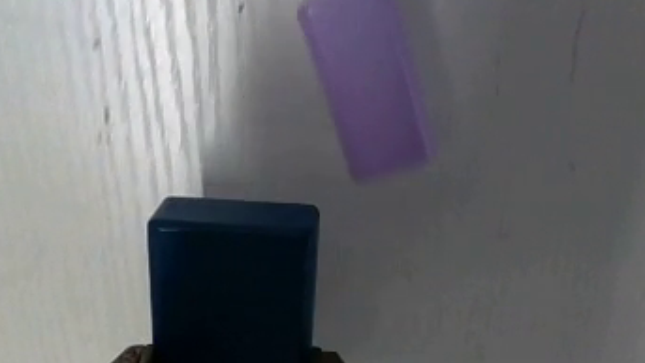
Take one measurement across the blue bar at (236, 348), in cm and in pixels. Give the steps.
True span ≈ 3.0 cm
Edge pixels: (152, 344), (310, 353)
Span in pixels = √((310 − 152)² + (353 − 344)²) = 158 px
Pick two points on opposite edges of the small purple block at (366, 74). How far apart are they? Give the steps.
True span ≈ 1.4 cm
Edge pixels: (321, 84), (413, 64)
Span in pixels = √((413 − 321)² + (84 − 64)²) = 94 px
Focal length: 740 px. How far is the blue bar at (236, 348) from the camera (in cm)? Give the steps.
Depth = focal length × true span ÷ span in pixels = 740 × 3.0 ÷ 158 = 14.1 cm
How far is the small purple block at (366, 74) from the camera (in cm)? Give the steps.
Depth = focal length × true span ÷ span in pixels = 740 × 1.4 ÷ 94 = 11.0 cm
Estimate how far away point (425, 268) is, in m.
0.159
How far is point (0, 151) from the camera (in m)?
0.157
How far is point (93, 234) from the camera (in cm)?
16.3
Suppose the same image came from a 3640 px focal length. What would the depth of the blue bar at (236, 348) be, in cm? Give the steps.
Depth = focal length × true span ÷ span in pixels = 3640 × 3.0 ÷ 158 = 69.1 cm
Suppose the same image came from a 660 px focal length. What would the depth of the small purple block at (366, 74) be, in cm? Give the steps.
Depth = focal length × true span ÷ span in pixels = 660 × 1.4 ÷ 94 = 9.8 cm
